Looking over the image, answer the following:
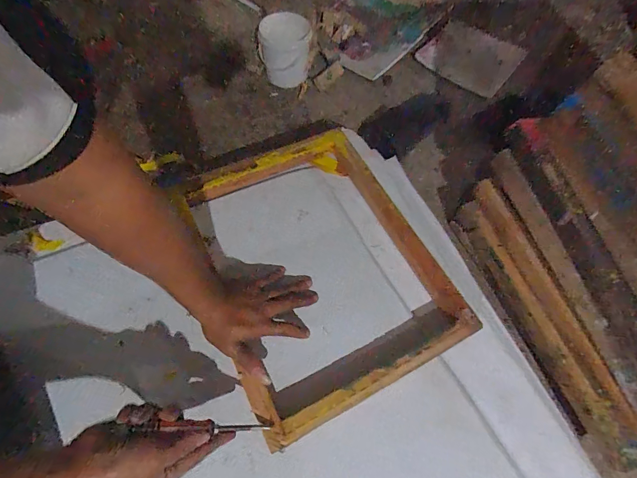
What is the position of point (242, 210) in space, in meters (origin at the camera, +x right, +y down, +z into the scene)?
(-0.142, -0.053, 0.655)

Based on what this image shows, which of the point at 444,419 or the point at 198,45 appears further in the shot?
the point at 198,45

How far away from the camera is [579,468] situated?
483mm

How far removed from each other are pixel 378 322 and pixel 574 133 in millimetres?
398

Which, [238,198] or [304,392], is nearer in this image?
[304,392]

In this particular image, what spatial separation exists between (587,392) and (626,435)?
61 mm

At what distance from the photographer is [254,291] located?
547mm

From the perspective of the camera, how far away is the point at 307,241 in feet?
2.09

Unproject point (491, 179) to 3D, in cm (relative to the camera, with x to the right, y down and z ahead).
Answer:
(31.1, -10.8, 62.8)

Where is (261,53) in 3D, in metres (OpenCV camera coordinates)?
(-0.135, -0.440, 0.833)

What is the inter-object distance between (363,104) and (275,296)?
1.860ft

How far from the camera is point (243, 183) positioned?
0.66 meters

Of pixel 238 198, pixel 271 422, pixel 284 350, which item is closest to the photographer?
pixel 271 422

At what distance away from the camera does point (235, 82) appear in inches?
33.49

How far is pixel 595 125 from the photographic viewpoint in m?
0.47

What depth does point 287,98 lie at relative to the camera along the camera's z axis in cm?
86.6

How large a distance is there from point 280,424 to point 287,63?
0.76 meters

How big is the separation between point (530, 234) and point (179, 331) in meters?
0.59

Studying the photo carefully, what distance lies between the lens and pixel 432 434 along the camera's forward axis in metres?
0.49

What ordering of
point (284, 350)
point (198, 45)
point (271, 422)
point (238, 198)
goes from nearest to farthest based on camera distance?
point (271, 422) → point (284, 350) → point (238, 198) → point (198, 45)

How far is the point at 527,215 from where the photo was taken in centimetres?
58.6

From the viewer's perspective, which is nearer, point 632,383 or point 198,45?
point 632,383

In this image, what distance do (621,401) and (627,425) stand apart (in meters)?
0.03
